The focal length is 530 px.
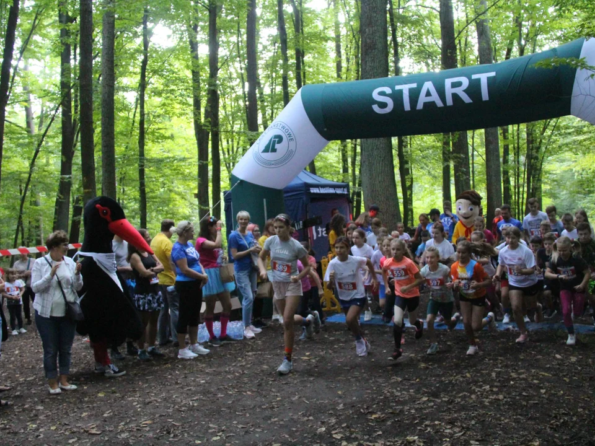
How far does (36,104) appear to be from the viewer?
2440 centimetres

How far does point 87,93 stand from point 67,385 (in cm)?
542

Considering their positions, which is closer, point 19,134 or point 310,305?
point 310,305

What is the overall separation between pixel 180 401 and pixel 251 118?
14.1 meters

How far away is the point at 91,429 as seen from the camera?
5.13 metres

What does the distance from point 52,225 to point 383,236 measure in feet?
64.5

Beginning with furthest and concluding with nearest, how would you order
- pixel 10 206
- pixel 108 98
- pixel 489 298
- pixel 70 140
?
1. pixel 10 206
2. pixel 70 140
3. pixel 108 98
4. pixel 489 298

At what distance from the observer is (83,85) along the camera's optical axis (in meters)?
9.57

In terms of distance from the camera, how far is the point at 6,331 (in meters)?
6.10

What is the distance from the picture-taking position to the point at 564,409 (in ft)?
16.2

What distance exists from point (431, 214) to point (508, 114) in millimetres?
2952

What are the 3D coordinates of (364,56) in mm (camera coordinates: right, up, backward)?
(1516, 3801, -12148)

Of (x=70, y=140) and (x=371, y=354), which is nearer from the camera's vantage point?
(x=371, y=354)

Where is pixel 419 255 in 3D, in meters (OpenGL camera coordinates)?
(2.22, -0.59, -9.67)

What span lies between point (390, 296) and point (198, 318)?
3206 mm

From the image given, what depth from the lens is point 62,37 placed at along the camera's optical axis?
16.9 metres

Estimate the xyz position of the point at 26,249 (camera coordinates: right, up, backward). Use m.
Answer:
(-5.69, -0.57, -11.19)

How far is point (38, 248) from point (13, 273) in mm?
744

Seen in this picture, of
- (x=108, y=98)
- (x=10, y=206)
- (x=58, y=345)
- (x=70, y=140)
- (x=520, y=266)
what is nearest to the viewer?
(x=58, y=345)

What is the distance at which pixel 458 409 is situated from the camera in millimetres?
5124

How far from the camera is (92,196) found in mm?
9499

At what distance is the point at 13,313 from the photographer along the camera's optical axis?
11.0m

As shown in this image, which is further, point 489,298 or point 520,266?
point 489,298
